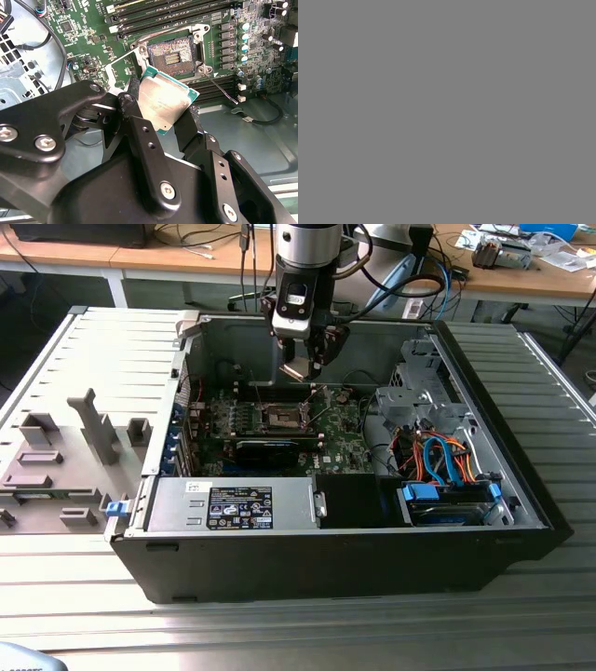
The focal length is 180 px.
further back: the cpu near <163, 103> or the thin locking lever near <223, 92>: The thin locking lever.
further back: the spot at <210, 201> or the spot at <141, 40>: The spot at <141, 40>.
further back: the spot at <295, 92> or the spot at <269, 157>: The spot at <295, 92>.
